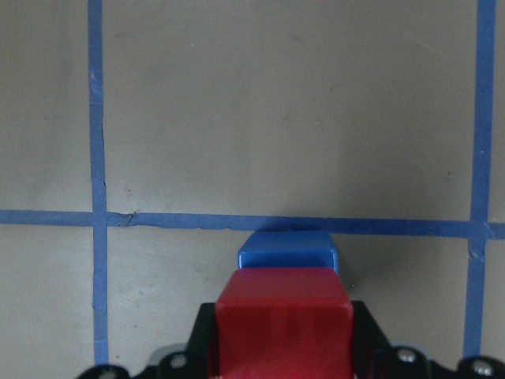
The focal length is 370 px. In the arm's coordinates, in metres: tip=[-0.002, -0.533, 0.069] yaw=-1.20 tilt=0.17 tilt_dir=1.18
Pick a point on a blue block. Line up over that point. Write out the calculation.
Blue block: pixel (288, 249)
Where the gripper would land: (281, 321)
Offset right in the picture ~ 0.002 m
Offset up in the picture ~ 0.027 m
Picture right, in the arm's axes = (cos(yaw), sin(yaw)) = (cos(-1.20), sin(-1.20)) = (0.362, -0.932)
Picture up, in the arm's axes = (-sin(yaw), cos(yaw)) = (0.932, 0.362)
Move = offset right * picture right + offset up * picture up = 0.002 * (0.362, -0.932) + 0.027 * (0.932, 0.362) = (0.026, 0.008) m
Target = tip + move = (-0.002, -0.533) + (0.026, 0.008) = (0.024, -0.525) m
Length of the move = sqrt(0.026**2 + 0.008**2) = 0.027 m
Lined up before the move (within 0.02 m)? 0.027 >= 0.02, so no
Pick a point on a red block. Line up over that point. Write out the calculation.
Red block: pixel (285, 316)
Where the gripper would land: (281, 321)
Offset right in the picture ~ 0.002 m
Offset up in the picture ~ 0.009 m
Picture right, in the arm's axes = (cos(yaw), sin(yaw)) = (cos(-1.20), sin(-1.20)) = (0.362, -0.932)
Picture up, in the arm's axes = (-sin(yaw), cos(yaw)) = (0.932, 0.362)
Move = offset right * picture right + offset up * picture up = 0.002 * (0.362, -0.932) + 0.009 * (0.932, 0.362) = (0.009, 0.001) m
Target = tip + move = (-0.002, -0.533) + (0.009, 0.001) = (0.007, -0.532) m
Length of the move = sqrt(0.009**2 + 0.001**2) = 0.009 m
Lined up before the move (within 0.02 m)? 0.009 < 0.02, so yes
